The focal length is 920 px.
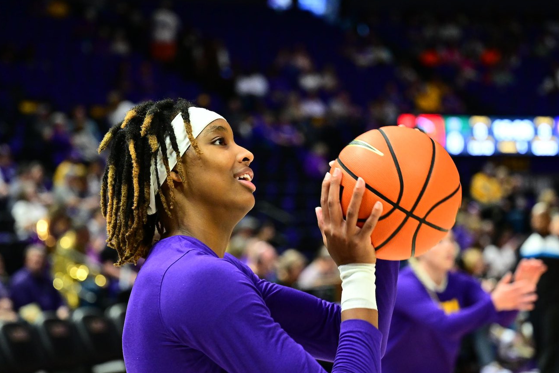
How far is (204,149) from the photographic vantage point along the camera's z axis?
73.5 inches

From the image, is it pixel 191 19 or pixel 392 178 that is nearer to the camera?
pixel 392 178

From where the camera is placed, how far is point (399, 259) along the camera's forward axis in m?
1.96

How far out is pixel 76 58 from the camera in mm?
15247

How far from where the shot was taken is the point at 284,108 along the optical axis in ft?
55.2

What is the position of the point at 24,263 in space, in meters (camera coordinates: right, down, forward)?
(-2.60, 0.78, 9.40)

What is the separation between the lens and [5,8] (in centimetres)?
1541

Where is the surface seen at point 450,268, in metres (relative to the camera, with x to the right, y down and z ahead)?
(1.03, 0.50, 5.55)

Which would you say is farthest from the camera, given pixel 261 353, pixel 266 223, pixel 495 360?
pixel 266 223

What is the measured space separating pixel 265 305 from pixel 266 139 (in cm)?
1372

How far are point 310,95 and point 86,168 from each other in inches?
279

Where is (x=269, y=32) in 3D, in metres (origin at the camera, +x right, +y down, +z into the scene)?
(-0.21, -3.20, 19.24)

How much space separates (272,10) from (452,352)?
53.7 ft

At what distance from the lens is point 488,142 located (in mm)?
17435

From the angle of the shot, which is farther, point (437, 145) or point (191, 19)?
point (191, 19)

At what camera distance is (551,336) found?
8.90 metres

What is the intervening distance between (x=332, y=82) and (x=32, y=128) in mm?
7399

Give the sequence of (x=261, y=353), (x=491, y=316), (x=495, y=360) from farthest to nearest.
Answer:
1. (x=495, y=360)
2. (x=491, y=316)
3. (x=261, y=353)

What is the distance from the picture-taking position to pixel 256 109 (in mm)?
16339

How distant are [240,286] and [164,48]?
1597 centimetres

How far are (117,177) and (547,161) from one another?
19209mm

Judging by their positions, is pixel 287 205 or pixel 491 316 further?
pixel 287 205

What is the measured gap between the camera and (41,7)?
52.6 feet
